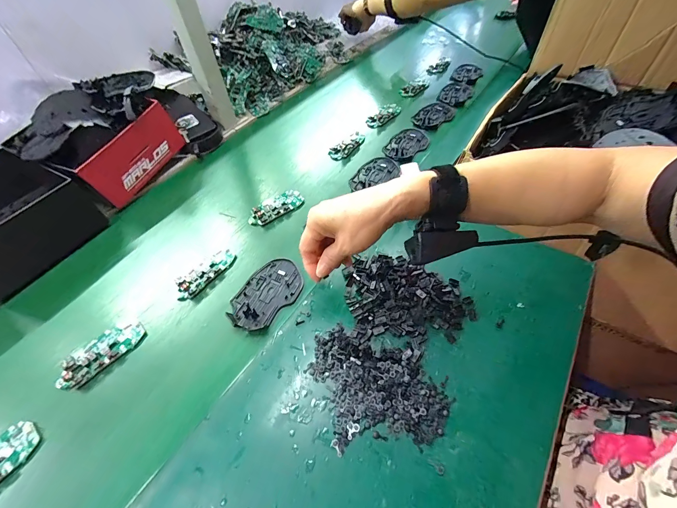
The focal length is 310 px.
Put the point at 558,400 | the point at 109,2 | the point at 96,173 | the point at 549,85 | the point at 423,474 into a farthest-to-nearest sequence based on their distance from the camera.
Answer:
the point at 109,2
the point at 549,85
the point at 96,173
the point at 558,400
the point at 423,474

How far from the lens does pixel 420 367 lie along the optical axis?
339 millimetres

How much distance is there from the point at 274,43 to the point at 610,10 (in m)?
0.713

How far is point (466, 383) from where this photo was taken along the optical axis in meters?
0.329

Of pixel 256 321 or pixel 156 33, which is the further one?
pixel 156 33

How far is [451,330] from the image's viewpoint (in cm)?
36.3

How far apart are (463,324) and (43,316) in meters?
0.556

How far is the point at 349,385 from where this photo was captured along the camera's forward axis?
32.7cm

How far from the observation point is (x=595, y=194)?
283 millimetres

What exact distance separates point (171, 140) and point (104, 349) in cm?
39.8

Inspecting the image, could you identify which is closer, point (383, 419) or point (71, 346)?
point (383, 419)

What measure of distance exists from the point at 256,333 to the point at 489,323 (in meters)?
0.283

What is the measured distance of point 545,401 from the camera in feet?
1.053

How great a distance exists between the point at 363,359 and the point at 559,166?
27.3cm

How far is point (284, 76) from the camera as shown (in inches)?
30.94

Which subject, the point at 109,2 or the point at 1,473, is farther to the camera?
the point at 109,2

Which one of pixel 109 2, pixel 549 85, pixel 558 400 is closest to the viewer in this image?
pixel 558 400

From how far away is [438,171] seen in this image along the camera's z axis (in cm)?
28.9

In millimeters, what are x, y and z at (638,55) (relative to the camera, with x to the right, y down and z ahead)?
(557, -368, 566)

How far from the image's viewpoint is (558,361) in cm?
35.1

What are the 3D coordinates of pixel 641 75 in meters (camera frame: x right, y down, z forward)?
(0.575, -0.338, 0.580)

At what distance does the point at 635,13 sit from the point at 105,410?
98.8cm

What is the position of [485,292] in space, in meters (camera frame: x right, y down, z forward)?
(0.190, 0.050, 0.396)
